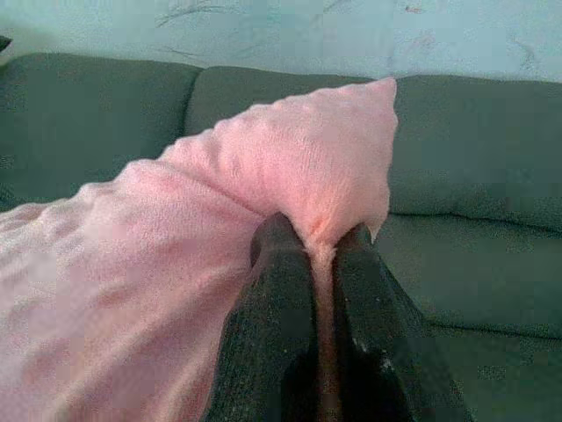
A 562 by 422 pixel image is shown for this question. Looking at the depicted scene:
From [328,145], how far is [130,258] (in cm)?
6.3

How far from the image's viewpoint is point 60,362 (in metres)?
0.077

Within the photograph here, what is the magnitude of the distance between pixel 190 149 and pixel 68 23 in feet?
3.225

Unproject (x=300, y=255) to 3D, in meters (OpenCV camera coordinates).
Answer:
(0.004, 0.010, 0.073)

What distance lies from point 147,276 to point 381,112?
117mm

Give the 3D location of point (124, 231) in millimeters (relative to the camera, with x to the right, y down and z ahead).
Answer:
(-47, 7, 107)

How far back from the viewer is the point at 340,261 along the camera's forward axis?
72 millimetres

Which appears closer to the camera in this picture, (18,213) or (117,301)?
(117,301)

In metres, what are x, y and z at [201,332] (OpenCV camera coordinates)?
(-0.019, 0.029, 0.083)

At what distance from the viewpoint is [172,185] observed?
4.65 inches

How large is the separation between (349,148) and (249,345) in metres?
0.064

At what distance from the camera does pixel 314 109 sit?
5.08 inches

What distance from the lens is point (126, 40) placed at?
34.30 inches

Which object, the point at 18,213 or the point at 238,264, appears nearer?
the point at 238,264

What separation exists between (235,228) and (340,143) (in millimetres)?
39

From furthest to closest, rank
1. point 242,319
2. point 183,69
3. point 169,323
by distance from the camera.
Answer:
point 183,69 > point 169,323 > point 242,319

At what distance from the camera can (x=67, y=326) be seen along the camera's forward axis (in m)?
0.084

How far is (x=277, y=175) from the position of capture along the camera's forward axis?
0.102 metres

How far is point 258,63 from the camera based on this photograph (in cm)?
86.3

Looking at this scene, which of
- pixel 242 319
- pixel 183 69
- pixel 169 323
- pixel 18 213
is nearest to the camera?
pixel 242 319

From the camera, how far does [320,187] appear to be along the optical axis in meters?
0.088

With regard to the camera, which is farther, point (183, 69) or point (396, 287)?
point (183, 69)

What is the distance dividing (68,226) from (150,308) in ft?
0.196
